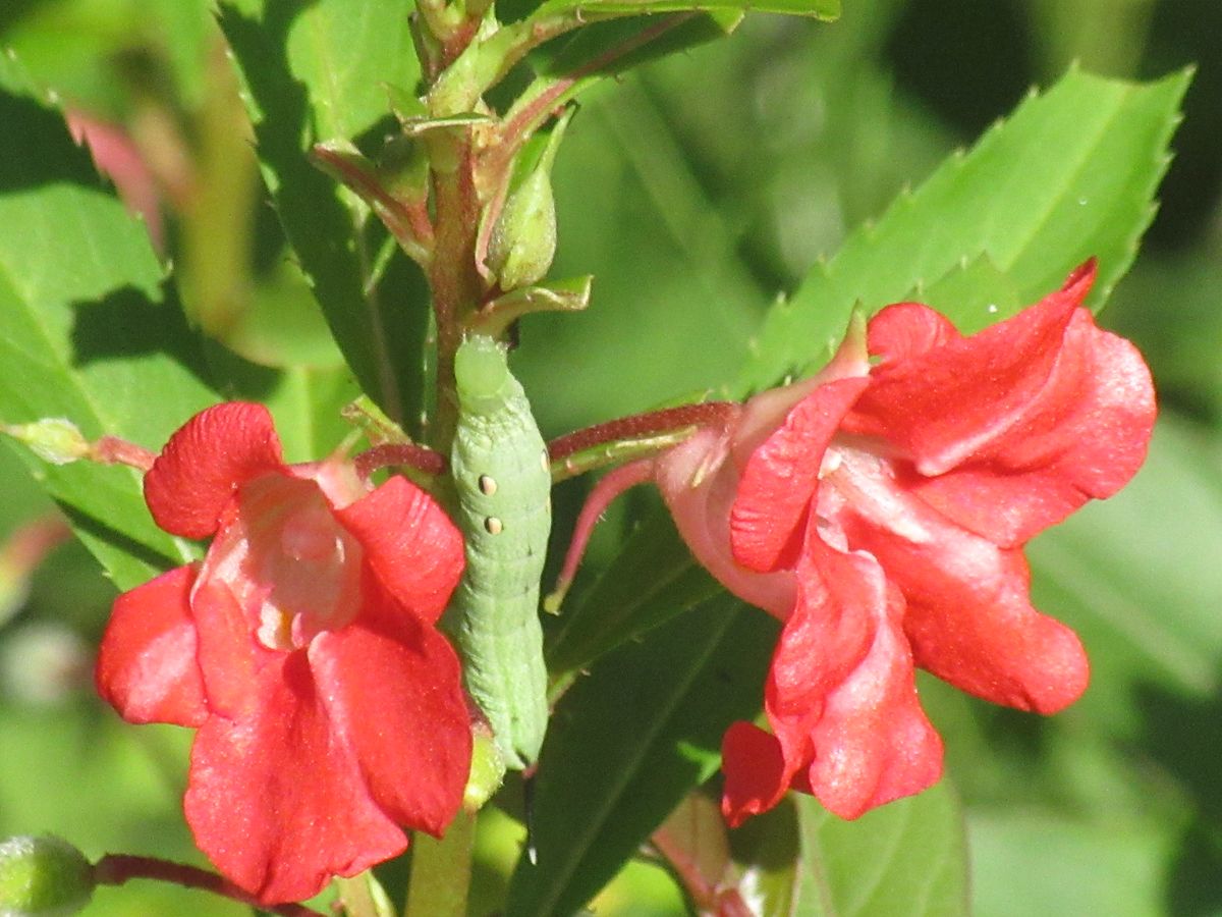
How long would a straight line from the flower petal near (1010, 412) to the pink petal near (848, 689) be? 0.022 m
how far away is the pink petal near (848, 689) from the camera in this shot 0.178 m
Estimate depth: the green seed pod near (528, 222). 0.170 m
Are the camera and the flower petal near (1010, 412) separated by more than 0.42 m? Nope
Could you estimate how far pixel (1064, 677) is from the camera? 0.186 m
